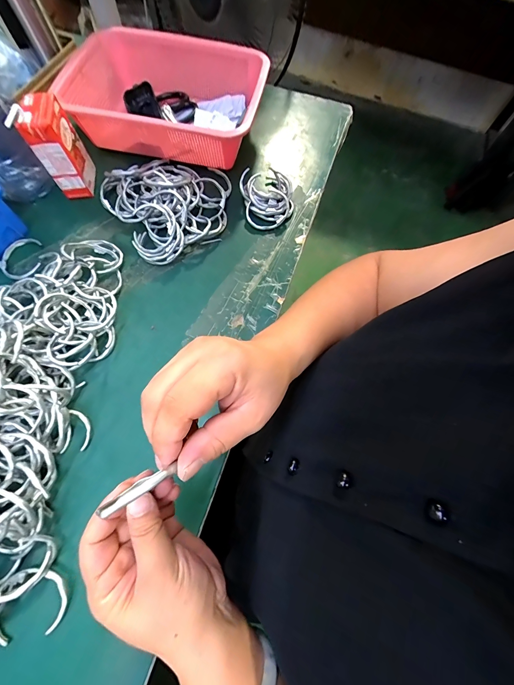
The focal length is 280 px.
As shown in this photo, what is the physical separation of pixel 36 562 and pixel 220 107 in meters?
0.658

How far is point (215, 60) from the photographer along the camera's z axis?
473mm

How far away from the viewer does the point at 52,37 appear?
0.470 m

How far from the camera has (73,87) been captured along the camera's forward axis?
17.84 inches

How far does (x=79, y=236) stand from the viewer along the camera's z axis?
417 millimetres

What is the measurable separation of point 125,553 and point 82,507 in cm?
14.1

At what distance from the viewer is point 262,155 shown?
49.5 cm

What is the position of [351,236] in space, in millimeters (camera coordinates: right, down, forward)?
(483, -546, 1447)

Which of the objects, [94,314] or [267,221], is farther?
[267,221]

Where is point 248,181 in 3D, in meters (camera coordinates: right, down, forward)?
(-0.014, -0.248, 0.435)

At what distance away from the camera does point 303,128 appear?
50.9 centimetres

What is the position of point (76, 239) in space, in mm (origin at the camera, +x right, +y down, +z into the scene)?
(-265, -152, 415)

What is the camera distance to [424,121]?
1.643 m

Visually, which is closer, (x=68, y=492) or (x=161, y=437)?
(x=161, y=437)

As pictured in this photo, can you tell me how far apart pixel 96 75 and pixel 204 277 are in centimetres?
40.7

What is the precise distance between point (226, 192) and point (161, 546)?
454mm

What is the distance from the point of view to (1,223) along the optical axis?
0.376 meters

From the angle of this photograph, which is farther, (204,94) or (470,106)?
(470,106)

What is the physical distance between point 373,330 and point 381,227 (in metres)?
1.465

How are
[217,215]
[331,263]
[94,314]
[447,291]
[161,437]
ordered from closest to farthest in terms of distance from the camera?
[161,437] → [447,291] → [94,314] → [217,215] → [331,263]

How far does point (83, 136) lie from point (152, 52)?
0.192 meters

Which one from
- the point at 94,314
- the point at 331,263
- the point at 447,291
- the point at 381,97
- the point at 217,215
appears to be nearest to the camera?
the point at 447,291

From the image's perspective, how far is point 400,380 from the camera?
0.604 feet
